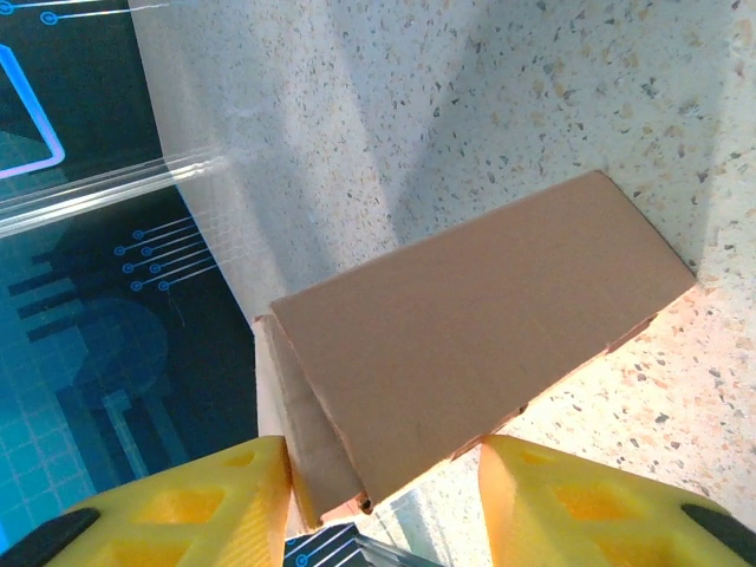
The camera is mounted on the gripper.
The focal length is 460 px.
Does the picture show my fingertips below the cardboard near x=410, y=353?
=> Yes.
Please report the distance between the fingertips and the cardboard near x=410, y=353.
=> 0.9 in from the fingertips.
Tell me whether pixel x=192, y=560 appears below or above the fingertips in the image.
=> Pixel x=192, y=560 appears below the fingertips in the image.
